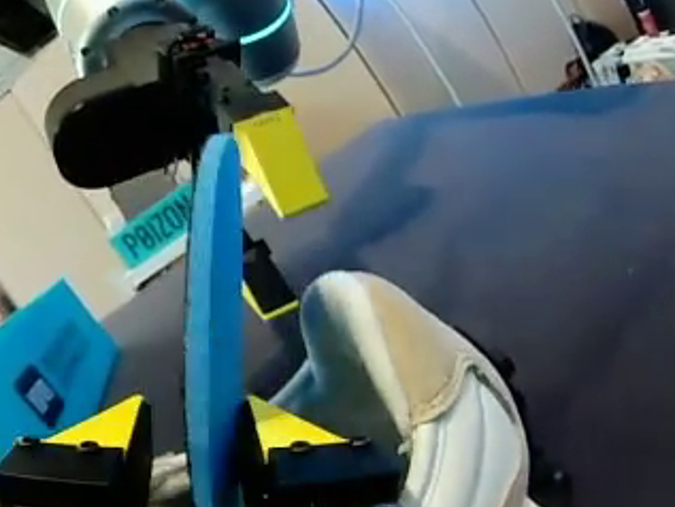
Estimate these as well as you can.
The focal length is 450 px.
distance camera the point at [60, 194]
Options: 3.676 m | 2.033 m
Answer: 2.033 m
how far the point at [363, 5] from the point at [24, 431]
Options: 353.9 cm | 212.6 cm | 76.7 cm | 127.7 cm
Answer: 212.6 cm
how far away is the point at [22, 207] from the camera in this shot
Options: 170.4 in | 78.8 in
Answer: 78.8 in
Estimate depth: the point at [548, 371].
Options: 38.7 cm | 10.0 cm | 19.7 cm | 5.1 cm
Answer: 19.7 cm
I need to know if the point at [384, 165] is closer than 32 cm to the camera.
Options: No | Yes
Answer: No
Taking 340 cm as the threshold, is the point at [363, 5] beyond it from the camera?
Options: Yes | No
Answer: No
